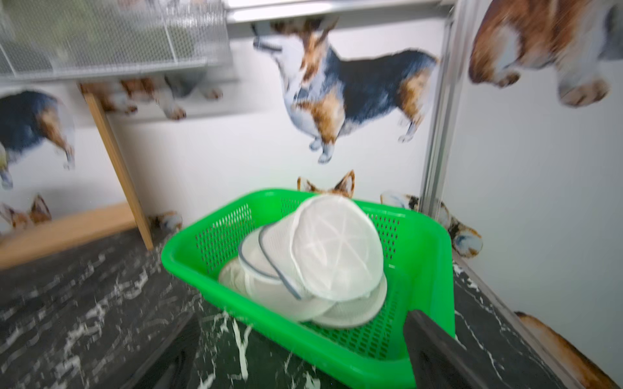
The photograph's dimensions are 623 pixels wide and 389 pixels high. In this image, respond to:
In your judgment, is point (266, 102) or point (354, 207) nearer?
point (354, 207)

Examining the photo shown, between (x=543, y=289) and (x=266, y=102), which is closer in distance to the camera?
(x=543, y=289)

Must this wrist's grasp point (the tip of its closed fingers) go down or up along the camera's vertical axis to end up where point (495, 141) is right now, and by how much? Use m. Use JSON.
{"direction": "up", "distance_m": 0.130}

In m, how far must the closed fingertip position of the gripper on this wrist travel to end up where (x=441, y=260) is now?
0.233

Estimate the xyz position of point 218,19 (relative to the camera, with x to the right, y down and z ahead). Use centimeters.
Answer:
(-14.4, -28.4, 37.4)

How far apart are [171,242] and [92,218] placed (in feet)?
0.977

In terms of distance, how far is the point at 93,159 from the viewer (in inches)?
21.44

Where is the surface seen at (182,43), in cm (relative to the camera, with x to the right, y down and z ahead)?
(-19.4, -23.2, 35.2)

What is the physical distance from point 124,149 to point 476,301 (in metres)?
0.768

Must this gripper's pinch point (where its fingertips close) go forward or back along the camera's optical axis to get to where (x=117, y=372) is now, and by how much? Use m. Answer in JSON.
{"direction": "back", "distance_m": 0.038}

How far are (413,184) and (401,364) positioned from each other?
46.5 cm

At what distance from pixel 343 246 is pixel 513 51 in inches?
13.25

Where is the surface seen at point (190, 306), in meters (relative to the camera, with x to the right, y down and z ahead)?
(-0.178, 0.163, 0.346)

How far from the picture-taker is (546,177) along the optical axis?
261mm

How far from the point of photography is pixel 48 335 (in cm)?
32.0

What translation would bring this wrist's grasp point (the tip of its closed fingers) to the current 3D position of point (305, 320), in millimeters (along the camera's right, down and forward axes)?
(4, 102, 195)

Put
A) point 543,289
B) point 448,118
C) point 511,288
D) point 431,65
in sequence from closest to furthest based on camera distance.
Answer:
1. point 543,289
2. point 511,288
3. point 448,118
4. point 431,65

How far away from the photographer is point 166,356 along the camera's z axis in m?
0.072

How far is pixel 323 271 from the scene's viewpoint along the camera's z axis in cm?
29.6

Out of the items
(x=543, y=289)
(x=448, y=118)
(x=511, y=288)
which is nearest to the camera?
(x=543, y=289)

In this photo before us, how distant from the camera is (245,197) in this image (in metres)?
0.455

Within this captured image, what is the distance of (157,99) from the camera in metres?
0.492

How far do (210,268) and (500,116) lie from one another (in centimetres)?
51.6

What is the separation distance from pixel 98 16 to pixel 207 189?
1.127 feet

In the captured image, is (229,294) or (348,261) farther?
(348,261)

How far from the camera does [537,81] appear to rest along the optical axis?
26.5 cm

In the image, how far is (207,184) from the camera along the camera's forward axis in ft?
1.863
